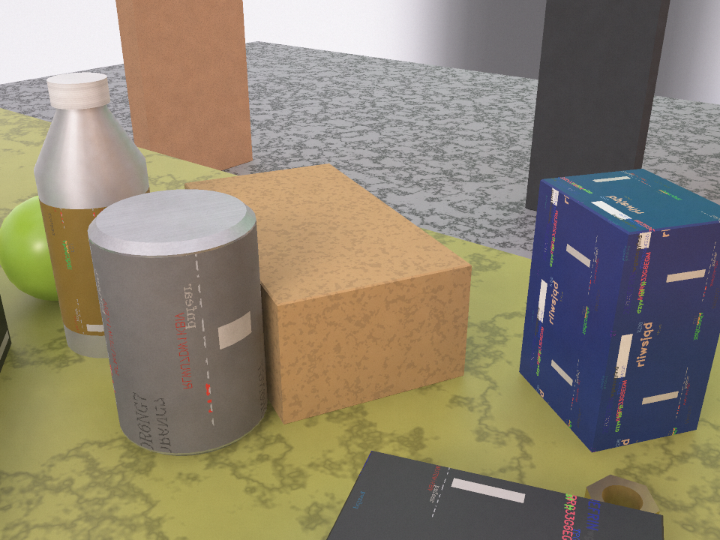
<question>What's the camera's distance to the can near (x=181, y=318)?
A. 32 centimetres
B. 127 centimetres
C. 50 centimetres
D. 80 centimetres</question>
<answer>A</answer>
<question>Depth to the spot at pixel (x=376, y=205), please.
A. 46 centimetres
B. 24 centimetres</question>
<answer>A</answer>
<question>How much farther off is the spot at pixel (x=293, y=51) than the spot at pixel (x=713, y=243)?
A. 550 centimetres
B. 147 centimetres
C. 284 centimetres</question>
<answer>A</answer>
